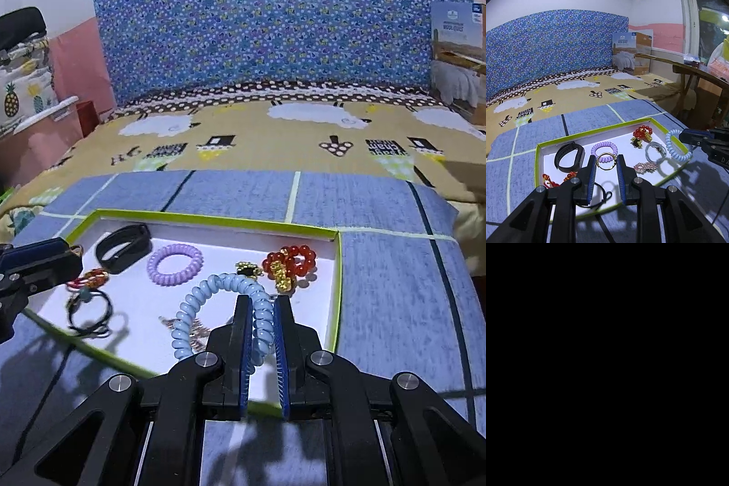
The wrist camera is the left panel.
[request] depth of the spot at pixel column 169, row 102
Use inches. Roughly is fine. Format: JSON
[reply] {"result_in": 45}
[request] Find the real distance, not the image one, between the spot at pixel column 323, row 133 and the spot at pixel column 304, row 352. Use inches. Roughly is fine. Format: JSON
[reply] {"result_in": 28}
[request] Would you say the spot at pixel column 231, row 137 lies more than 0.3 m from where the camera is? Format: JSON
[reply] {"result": true}
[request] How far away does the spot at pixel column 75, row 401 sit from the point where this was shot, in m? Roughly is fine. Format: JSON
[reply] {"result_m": 0.16}
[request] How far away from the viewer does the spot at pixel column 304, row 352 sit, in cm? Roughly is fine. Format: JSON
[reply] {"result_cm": 8}
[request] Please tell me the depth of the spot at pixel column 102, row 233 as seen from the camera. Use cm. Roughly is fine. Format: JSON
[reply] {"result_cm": 32}
